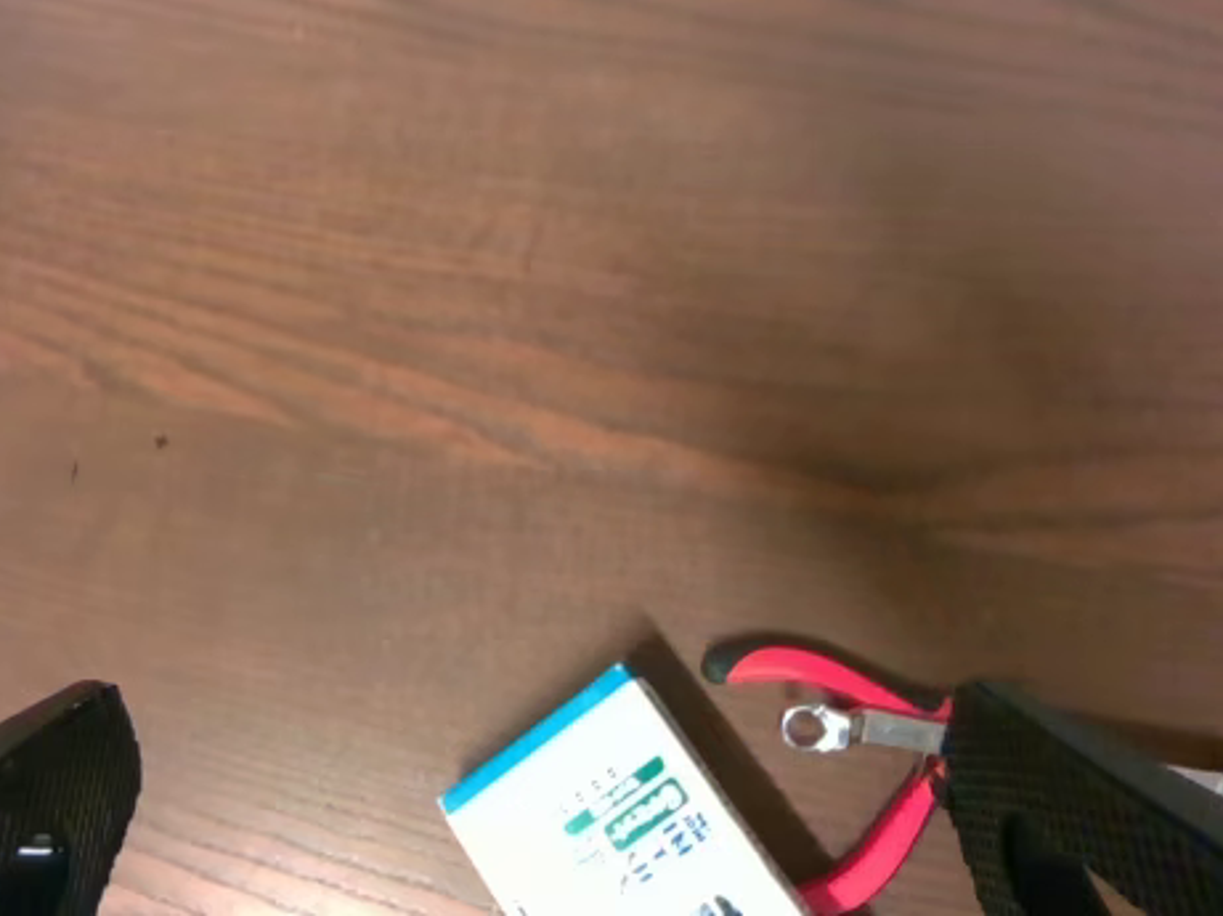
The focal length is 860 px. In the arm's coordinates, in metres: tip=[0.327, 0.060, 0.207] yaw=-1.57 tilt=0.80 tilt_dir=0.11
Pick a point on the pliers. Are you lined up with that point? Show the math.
Pliers: at (757, 659)
Spot straight below the gripper: (590, 761)
Error right in the image ~ 0.056 m
Error up in the image ~ 0.033 m
Image right, in the arm's axes = (cos(yaw), sin(yaw)) = (cos(-1.57), sin(-1.57)) = (0.001, -1.000)
Image up, in the arm's axes = (-sin(yaw), cos(yaw)) = (1.000, 0.001)
Move = error right * image right + error up * image up = 0.056 * (0.001, -1.000) + 0.033 * (1.000, 0.001) = (0.033, -0.056) m
Target = tip + move = (0.327, 0.060) + (0.033, -0.056) = (0.360, 0.004) m
Distance to move = sqrt(0.033**2 + (-0.056)**2) = 0.065 m
Lined up (within 0.02 m)? 0.065 >= 0.02, so no
